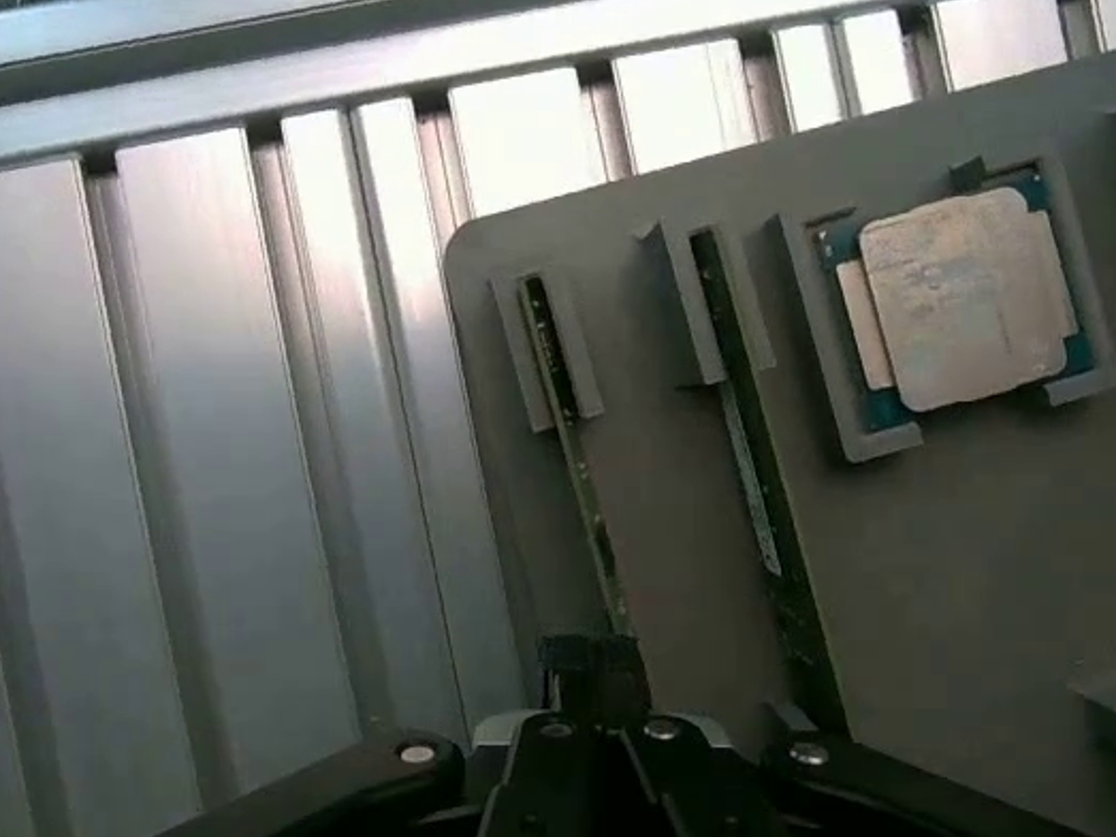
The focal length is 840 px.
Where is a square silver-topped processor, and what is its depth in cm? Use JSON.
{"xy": [961, 270], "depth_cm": 18.1}
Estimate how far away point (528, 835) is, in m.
0.080
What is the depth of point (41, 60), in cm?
19.5
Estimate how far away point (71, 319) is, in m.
0.195
